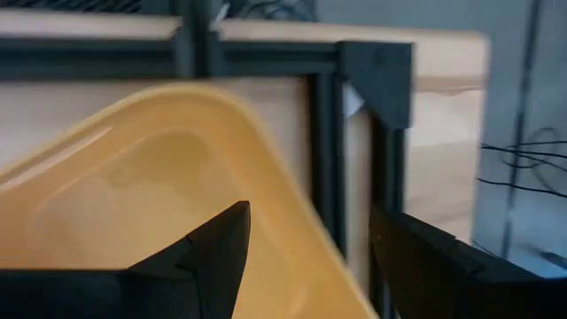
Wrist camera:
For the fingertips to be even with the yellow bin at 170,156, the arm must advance 0.066 meters.
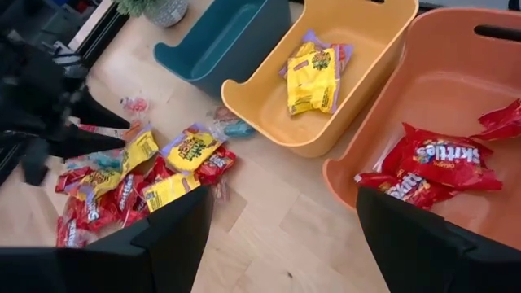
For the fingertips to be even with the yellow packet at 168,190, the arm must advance 0.211 meters.
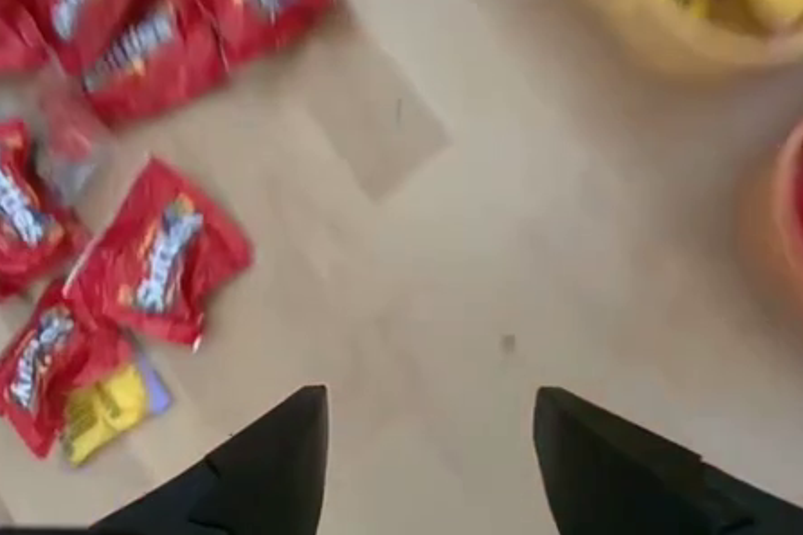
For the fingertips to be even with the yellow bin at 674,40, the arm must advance 0.122 meters.
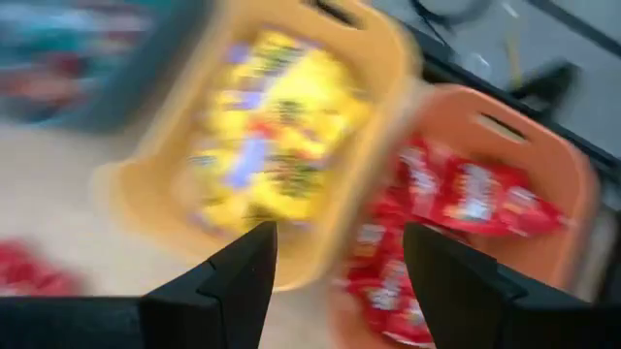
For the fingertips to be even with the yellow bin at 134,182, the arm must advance 0.094 meters.
